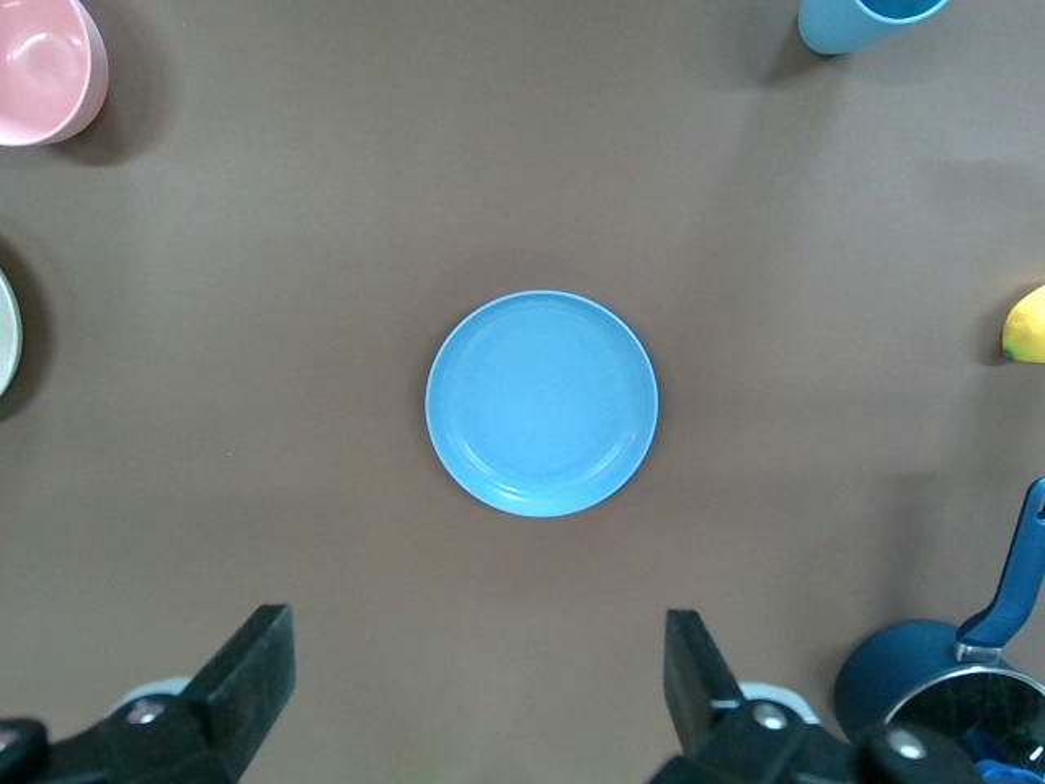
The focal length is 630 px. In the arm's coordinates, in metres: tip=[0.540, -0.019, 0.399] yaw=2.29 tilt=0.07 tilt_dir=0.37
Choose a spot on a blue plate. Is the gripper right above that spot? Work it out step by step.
Blue plate: pixel (542, 384)
Going straight down, the gripper lands at: (520, 382)
Offset right in the picture: about 0.019 m
Offset up in the picture: about -0.002 m
Picture right, in the arm's axes = (cos(yaw), sin(yaw)) = (cos(2.29), sin(2.29)) = (-0.659, 0.752)
Picture up, in the arm's axes = (-sin(yaw), cos(yaw)) = (-0.752, -0.659)
Move = offset right * picture right + offset up * picture up = 0.019 * (-0.659, 0.752) + (-0.002) * (-0.752, -0.659) = (-0.011, 0.016) m
Goal = tip + move = (0.540, -0.019) + (-0.011, 0.016) = (0.529, -0.003) m
Length of the move = sqrt((-0.011)^2 + 0.016^2) = 0.019 m
Lined up (within 0.02 m)? 0.019 < 0.02, so yes
